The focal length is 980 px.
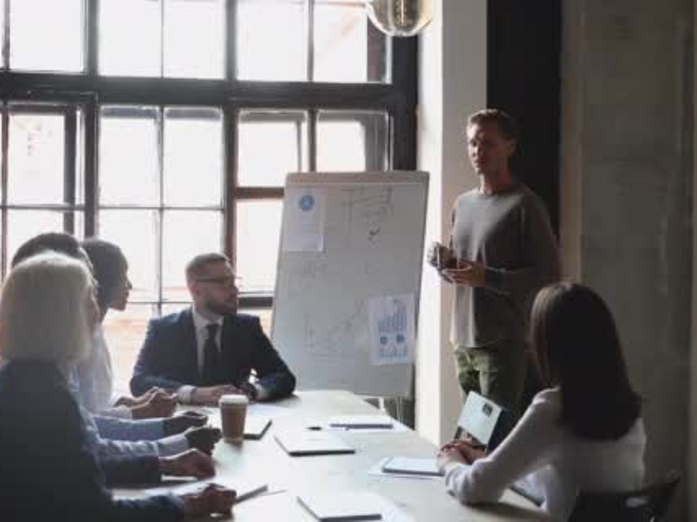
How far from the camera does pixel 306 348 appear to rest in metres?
4.13

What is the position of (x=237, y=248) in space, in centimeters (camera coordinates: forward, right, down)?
(453, -51, -6)

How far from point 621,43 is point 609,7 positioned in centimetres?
16

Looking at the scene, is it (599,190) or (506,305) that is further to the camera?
(599,190)

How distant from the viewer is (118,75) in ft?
14.4

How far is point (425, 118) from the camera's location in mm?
4524

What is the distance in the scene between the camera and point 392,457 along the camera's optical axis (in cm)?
241

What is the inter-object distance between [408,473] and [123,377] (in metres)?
2.48

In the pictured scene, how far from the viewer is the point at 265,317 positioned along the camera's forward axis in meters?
4.59

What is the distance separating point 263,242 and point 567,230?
1.37 meters

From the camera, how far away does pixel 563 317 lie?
2.07 meters

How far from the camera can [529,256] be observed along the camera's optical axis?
11.7 ft

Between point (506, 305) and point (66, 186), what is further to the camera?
point (66, 186)

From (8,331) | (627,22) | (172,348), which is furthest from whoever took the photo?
(627,22)

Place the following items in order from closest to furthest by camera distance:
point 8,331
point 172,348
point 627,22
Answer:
point 8,331
point 172,348
point 627,22

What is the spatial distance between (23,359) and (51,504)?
27 centimetres

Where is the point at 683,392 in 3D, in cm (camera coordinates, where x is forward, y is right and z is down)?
(429, 145, 57)

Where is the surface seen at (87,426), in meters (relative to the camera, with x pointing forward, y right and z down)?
(1.89, -0.50, 0.32)

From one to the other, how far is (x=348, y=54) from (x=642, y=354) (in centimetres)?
190

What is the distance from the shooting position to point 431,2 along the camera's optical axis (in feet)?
12.3

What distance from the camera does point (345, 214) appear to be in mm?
4169

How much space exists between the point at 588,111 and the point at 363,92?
103 cm
